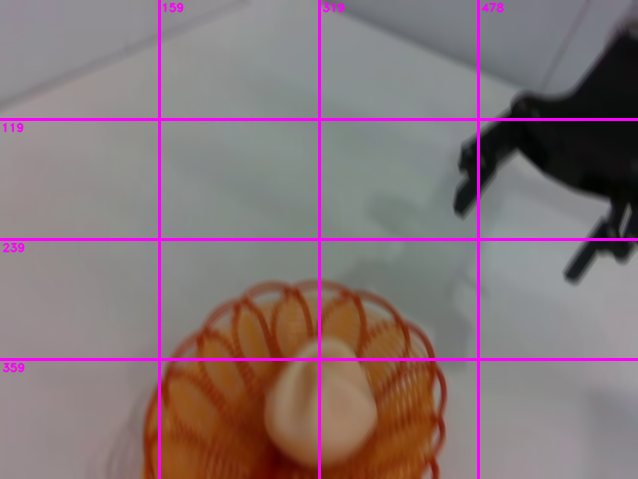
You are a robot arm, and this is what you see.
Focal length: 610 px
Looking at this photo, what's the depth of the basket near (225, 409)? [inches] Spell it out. twelve inches
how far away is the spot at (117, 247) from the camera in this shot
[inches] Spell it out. sixteen inches
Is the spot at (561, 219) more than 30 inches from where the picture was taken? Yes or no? no
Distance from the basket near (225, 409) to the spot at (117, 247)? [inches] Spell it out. six inches
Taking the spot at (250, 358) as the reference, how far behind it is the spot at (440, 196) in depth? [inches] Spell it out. nine inches
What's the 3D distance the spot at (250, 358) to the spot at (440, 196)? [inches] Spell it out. twelve inches
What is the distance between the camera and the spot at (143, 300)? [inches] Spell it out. fifteen inches
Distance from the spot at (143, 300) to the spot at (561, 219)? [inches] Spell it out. sixteen inches
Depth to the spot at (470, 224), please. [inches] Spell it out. twenty-one inches
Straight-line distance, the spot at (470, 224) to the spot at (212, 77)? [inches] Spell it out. eleven inches
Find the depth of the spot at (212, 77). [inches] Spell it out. twenty-four inches
